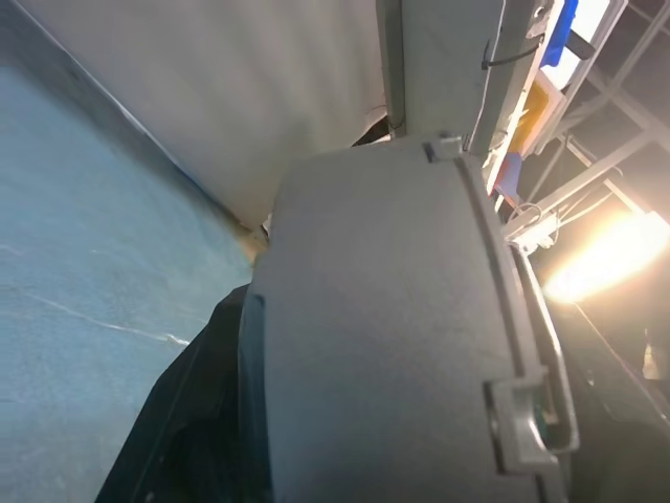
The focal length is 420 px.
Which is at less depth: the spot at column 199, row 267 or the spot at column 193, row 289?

the spot at column 193, row 289

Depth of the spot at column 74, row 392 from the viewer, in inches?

approx. 7.4 inches

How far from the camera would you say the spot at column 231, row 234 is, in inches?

approx. 32.2 inches

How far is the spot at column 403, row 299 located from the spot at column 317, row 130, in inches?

approx. 32.4 inches

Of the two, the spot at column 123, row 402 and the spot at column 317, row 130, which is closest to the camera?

the spot at column 123, row 402

